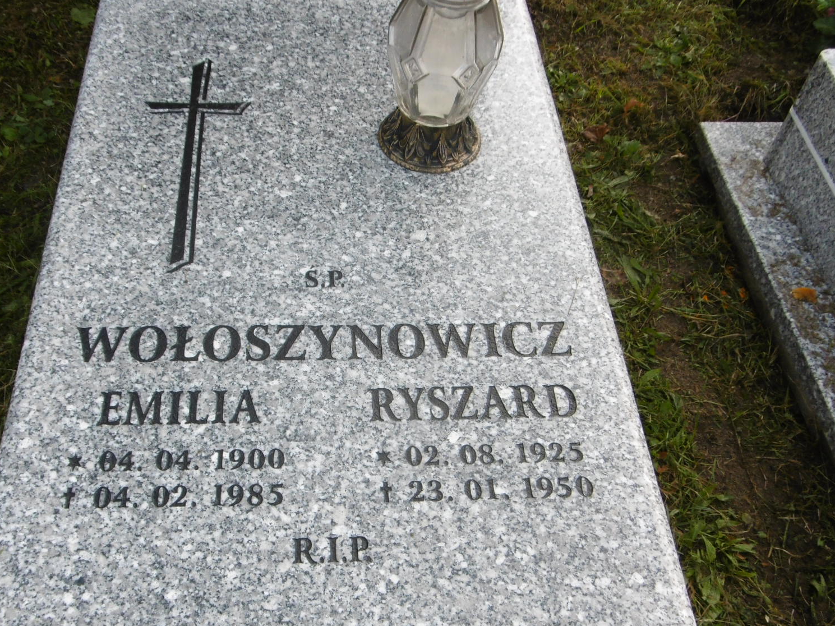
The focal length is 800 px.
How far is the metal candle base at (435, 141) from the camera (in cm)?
125.9
